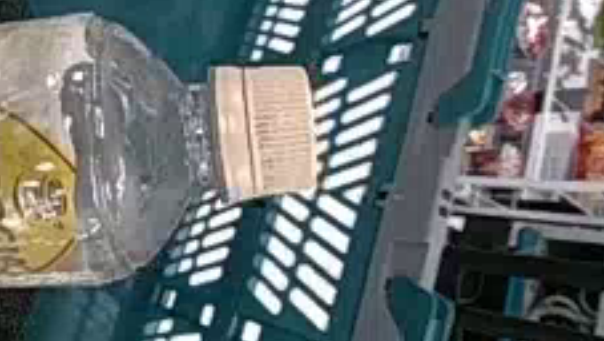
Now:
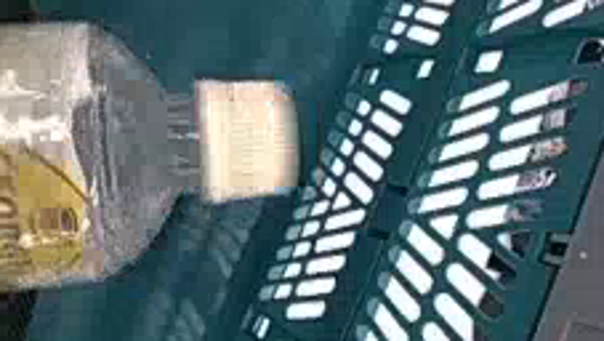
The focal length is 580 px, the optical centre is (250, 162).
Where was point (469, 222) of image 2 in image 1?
[325, 186]
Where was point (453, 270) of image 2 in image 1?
[316, 223]
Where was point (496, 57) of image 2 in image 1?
[336, 60]
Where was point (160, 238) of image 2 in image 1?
hidden
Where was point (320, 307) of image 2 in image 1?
[218, 271]
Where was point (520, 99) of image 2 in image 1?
[353, 92]
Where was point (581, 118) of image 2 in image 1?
[393, 102]
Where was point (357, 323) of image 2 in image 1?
[248, 277]
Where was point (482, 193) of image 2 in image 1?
[333, 162]
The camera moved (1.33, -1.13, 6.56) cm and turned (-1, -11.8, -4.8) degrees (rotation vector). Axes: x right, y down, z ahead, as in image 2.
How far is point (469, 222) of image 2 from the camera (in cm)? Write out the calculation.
Same point in image 1: (325, 186)
Lens distortion: small
With the camera's turn undone = (325, 186) rotated by (1, 11.8, 4.8) degrees = (449, 188)
Parallax in y = 188 - 222 = -34 px
Pixels from centre = 188 - 162 = 26 px
Depth = (focal length · move down - pixels from centre · move ahead) / parallax = (580 · (-1.13) - 26 · 6.56) / (-34) = (-655.4 - 170.56) / (-34) = -825.96 / (-34) = 24.3 cm
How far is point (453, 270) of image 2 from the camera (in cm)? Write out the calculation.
Same point in image 1: (316, 223)
Lens distortion: small
With the camera's turn undone = (316, 223) rotated by (1, 11.8, 4.8) degrees = (436, 226)
Parallax in y = 226 - 270 = -44 px
Pixels from centre = 226 - 162 = 64 px
Depth = (focal length · move down - pixels from centre · move ahead) / parallax = (580 · (-1.13) - 64 · 6.56) / (-44) = (-655.4 - 419.84) / (-44) = -1075.24 / (-44) = 24.4 cm
